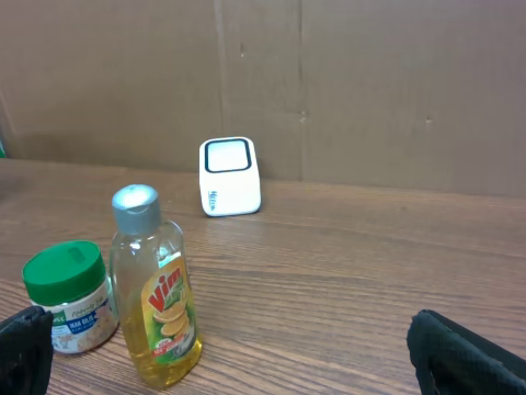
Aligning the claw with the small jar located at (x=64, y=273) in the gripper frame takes 15.0 cm to the left and 11.3 cm down.
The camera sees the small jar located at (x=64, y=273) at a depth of 29.9 cm.
